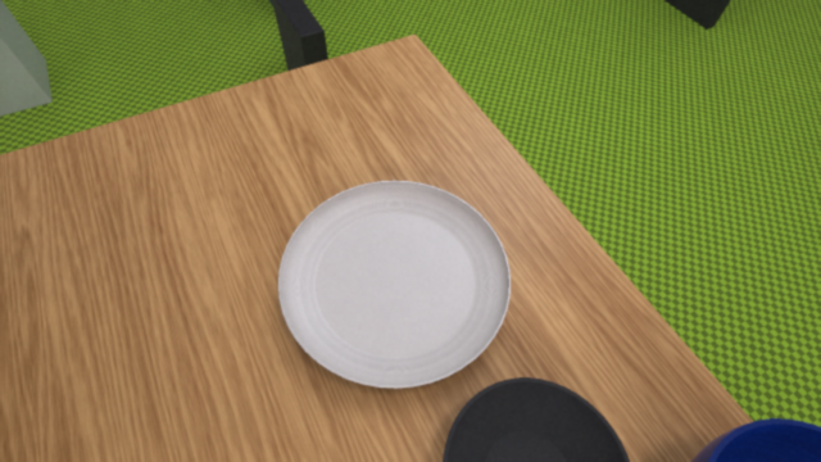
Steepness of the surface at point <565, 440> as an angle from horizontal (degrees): 38
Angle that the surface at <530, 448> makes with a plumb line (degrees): 90
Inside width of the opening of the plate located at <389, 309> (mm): 204
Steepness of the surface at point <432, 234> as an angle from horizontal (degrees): 0
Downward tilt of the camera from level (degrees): 57
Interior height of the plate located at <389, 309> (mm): 17
